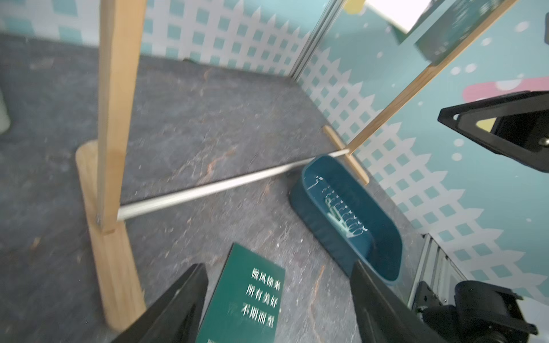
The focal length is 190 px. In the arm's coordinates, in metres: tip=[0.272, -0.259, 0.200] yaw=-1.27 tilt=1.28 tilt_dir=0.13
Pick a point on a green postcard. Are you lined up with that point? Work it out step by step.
Green postcard: pixel (241, 318)
Where the gripper would land if lowered vertically: (194, 323)
Offset right in the picture ≈ 0.054 m
Offset up in the picture ≈ 0.007 m
Picture right, in the arm's axes = (cos(yaw), sin(yaw)) = (cos(-1.27), sin(-1.27)) = (0.296, -0.955)
Picture up, in the arm's axes = (-sin(yaw), cos(yaw)) = (0.955, 0.296)
Move = offset right * picture right + offset up * picture up = 0.054 * (0.296, -0.955) + 0.007 * (0.955, 0.296) = (0.023, -0.049) m
Goal = tip + move = (0.272, -0.259) + (0.023, -0.049) = (0.295, -0.308) m
Length of the move = sqrt(0.023^2 + (-0.049)^2) = 0.054 m
Lined up (within 0.02 m)? 0.054 >= 0.02, so no
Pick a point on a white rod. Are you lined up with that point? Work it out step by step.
White rod: pixel (132, 210)
Where the gripper would land if lowered vertically: (194, 323)
Offset right in the picture ≈ -0.106 m
Offset up in the picture ≈ 0.098 m
Picture right, in the arm's axes = (cos(yaw), sin(yaw)) = (cos(-1.27), sin(-1.27)) = (0.296, -0.955)
Picture up, in the arm's axes = (-sin(yaw), cos(yaw)) = (0.955, 0.296)
Move = offset right * picture right + offset up * picture up = -0.106 * (0.296, -0.955) + 0.098 * (0.955, 0.296) = (0.062, 0.130) m
Goal = tip + move = (0.272, -0.259) + (0.062, 0.130) = (0.334, -0.129) m
Length of the move = sqrt(0.062^2 + 0.130^2) = 0.144 m
Lined up (within 0.02 m)? 0.144 >= 0.02, so no
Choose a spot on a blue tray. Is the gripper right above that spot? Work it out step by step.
Blue tray: pixel (347, 222)
Where the gripper would land if lowered vertically: (194, 323)
Offset right in the picture ≈ 0.284 m
Offset up in the picture ≈ 0.187 m
Picture right, in the arm's axes = (cos(yaw), sin(yaw)) = (cos(-1.27), sin(-1.27)) = (0.296, -0.955)
Picture up, in the arm's axes = (-sin(yaw), cos(yaw)) = (0.955, 0.296)
Move = offset right * picture right + offset up * picture up = 0.284 * (0.296, -0.955) + 0.187 * (0.955, 0.296) = (0.263, -0.216) m
Goal = tip + move = (0.272, -0.259) + (0.263, -0.216) = (0.535, -0.475) m
Length of the move = sqrt(0.263^2 + (-0.216)^2) = 0.340 m
Lined up (within 0.02 m)? 0.340 >= 0.02, so no
